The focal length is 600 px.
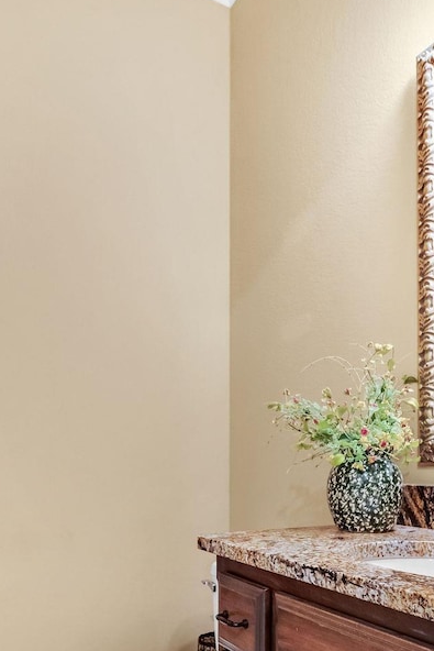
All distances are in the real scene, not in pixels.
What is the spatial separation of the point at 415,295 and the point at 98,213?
4.06 feet

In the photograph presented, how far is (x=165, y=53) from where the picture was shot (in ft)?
8.29

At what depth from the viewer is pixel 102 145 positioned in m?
2.34

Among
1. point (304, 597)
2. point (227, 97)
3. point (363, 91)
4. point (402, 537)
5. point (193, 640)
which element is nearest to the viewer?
point (304, 597)

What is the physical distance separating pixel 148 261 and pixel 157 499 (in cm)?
92

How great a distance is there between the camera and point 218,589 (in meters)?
1.33

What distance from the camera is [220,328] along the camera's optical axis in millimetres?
2492

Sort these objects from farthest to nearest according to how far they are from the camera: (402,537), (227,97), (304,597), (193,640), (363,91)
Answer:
(227,97)
(193,640)
(363,91)
(402,537)
(304,597)

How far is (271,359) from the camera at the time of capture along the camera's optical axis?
2205 millimetres

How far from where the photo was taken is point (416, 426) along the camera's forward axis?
5.07 feet

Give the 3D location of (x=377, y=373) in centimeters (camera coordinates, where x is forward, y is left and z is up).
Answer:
(171, -46, -14)

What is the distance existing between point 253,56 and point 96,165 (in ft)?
2.59

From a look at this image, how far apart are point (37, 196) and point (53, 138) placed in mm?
229

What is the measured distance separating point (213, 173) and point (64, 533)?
1.55 meters

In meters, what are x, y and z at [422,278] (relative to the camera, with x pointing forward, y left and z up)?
(1.55, -0.53, 0.12)

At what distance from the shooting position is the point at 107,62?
7.83ft

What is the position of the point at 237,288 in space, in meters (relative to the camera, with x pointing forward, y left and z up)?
(2.47, -0.09, 0.15)

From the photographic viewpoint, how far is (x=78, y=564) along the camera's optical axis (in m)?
2.07

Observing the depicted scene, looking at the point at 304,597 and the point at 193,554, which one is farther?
the point at 193,554

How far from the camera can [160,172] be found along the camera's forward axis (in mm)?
2445

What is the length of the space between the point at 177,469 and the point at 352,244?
1.08 m

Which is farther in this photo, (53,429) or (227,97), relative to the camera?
(227,97)

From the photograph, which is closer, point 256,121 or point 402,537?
point 402,537
